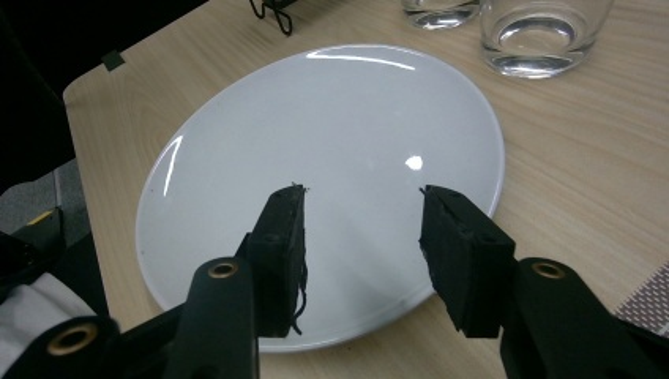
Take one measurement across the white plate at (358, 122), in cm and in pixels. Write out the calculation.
Real span ~ 19.0 cm
Edge pixels: (147, 284), (493, 111)
Span in pixels = sqrt((493 - 147)**2 + (284 - 111)**2) = 387 px
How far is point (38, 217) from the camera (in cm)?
133.3
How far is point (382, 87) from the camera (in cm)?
22.4
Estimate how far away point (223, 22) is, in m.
0.38
